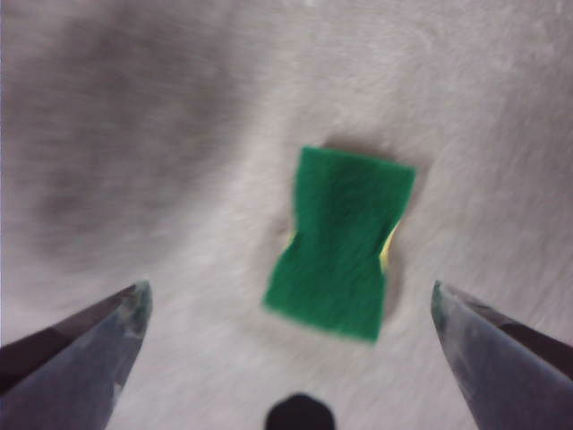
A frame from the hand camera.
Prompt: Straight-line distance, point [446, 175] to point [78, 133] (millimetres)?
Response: approx 253 millimeters

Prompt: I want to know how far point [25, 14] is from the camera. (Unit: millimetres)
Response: Somewhere near 307 millimeters.

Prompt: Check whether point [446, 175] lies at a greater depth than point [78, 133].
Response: no

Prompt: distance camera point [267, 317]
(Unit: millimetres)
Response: The depth is 259 millimeters.

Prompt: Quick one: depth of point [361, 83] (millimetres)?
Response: About 265 millimeters from the camera.

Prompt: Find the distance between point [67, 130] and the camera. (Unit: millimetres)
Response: It's 291 millimeters away.

